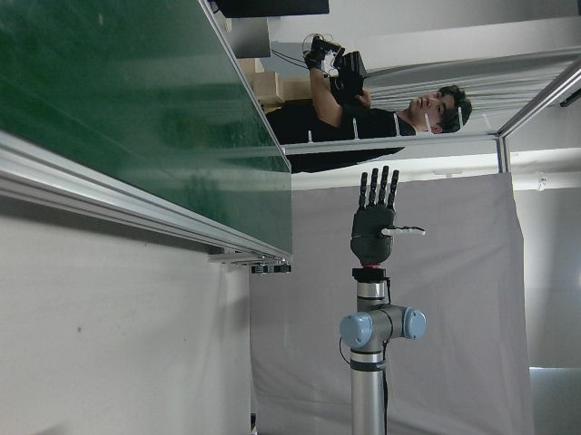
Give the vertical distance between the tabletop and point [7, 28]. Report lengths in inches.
0.0 in
